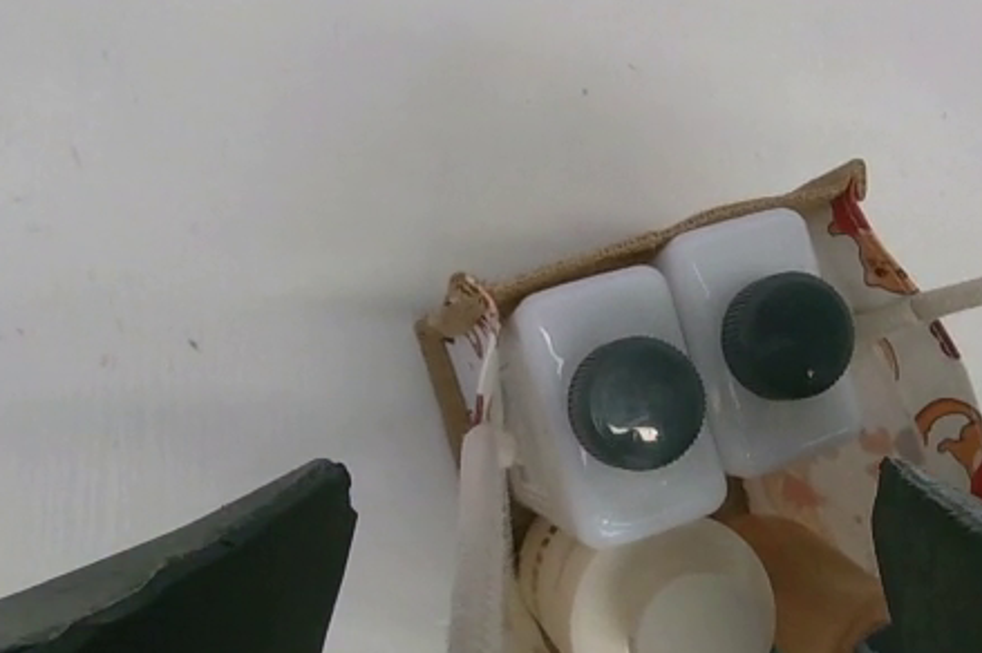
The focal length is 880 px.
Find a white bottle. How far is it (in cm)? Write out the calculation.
Location: (770, 329)
Edges: (732, 220), (807, 455)
Size in pixels = sqrt((807 - 732)^2 + (455 - 220)^2) = 247 px
True size ≈ 7.2 cm
Distance from the camera = focal length * true size / size in pixels = 880 * 7.2 / 247 = 25.7 cm
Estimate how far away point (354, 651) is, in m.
0.376
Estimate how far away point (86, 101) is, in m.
0.363
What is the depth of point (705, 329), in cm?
25.1
